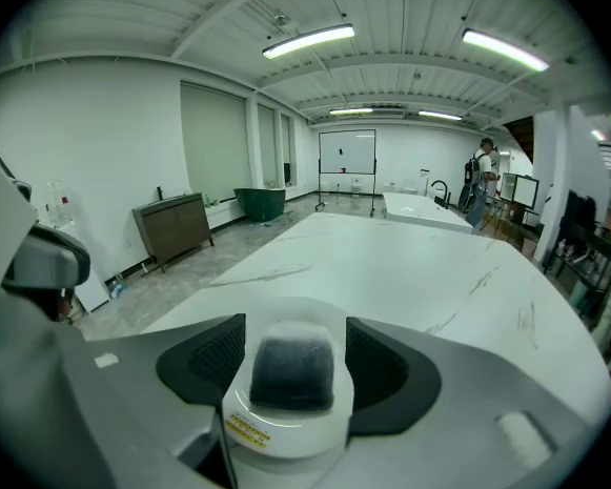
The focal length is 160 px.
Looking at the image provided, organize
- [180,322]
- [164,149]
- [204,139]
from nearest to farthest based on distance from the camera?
[180,322] < [164,149] < [204,139]

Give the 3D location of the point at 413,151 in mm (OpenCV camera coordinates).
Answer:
(3393, -2844, 3972)

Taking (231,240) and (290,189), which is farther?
(290,189)

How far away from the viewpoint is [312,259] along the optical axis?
0.967ft

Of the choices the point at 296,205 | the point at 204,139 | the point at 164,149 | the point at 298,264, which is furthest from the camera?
the point at 296,205

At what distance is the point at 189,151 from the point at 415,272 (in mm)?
3056

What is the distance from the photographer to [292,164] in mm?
4525

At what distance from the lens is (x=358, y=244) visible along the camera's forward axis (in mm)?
345

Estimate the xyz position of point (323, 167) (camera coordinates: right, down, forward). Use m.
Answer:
(0.414, -1.735, 3.360)

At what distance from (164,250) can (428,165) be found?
6591 mm

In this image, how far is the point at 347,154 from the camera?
3043mm

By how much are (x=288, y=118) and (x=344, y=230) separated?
5161 mm

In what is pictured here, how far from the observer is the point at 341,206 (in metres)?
3.834

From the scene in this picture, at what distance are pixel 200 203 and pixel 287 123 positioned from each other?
12.782 ft

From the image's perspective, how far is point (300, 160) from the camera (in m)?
4.603

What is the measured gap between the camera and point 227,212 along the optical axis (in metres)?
2.761

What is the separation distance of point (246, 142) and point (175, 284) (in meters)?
3.133

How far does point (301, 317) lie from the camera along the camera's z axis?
0.179 meters

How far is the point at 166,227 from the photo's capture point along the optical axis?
1.437 metres

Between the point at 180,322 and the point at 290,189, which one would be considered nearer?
the point at 180,322

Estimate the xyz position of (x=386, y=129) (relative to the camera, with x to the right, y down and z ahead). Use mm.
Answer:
(2543, -3524, 3971)

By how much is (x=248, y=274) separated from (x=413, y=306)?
0.250 metres

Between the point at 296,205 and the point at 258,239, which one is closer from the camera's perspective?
the point at 258,239
